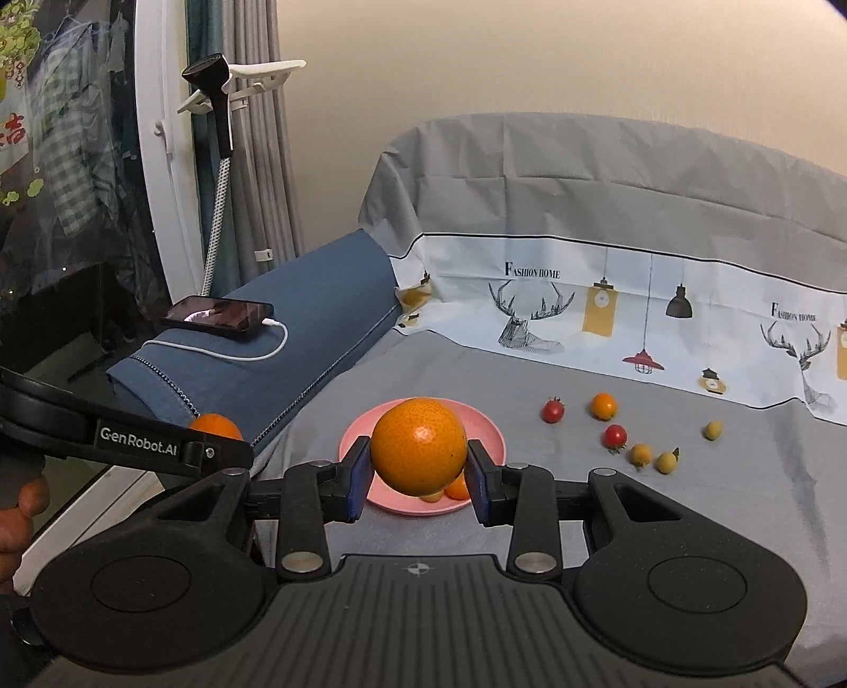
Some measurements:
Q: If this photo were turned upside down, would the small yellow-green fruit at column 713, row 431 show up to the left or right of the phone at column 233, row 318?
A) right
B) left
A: B
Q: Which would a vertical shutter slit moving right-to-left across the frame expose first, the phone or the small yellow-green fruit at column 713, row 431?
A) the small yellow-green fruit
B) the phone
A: A
